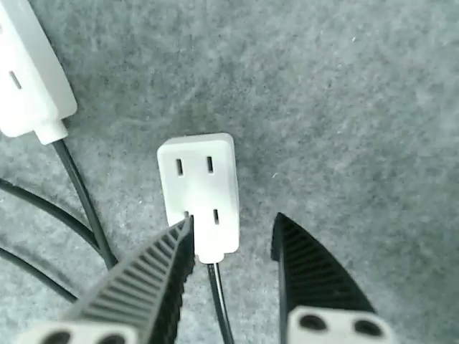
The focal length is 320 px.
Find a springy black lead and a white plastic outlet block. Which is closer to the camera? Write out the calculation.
Springy black lead: at (217, 305), depth ≈ 17.9 cm
White plastic outlet block: at (197, 180), depth ≈ 14.3 cm
Compare the depths: 14.3 < 17.9
Closer to the camera: white plastic outlet block
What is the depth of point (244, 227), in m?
0.16
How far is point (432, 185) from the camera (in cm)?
15.1
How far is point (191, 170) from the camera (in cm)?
14.2
